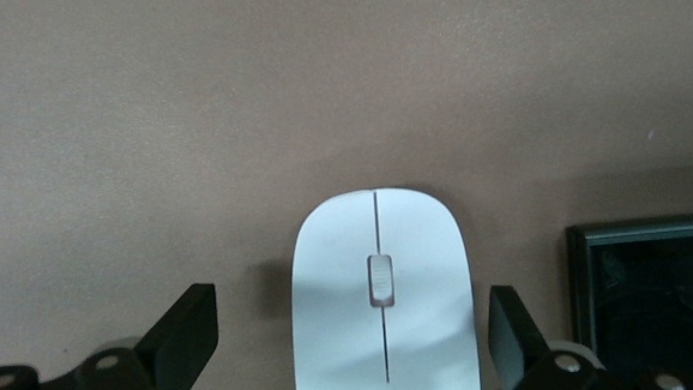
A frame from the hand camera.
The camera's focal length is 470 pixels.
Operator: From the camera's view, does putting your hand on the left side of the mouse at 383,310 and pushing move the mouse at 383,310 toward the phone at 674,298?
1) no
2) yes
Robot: 2)
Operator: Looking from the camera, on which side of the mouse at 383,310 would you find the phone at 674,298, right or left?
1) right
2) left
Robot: 1)
